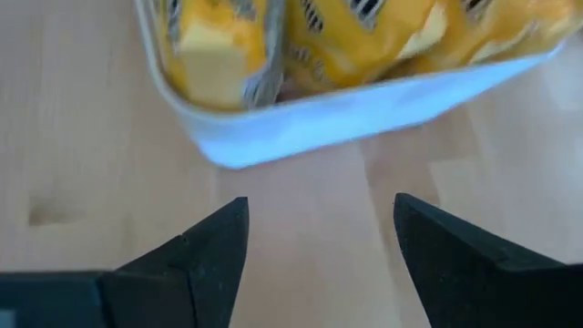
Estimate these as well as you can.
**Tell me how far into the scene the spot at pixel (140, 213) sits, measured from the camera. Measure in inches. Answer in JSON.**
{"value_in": 6.3}

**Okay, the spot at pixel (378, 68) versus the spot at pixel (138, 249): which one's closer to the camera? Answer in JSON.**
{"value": "spot at pixel (378, 68)"}

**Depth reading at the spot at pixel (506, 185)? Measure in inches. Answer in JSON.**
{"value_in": 8.3}

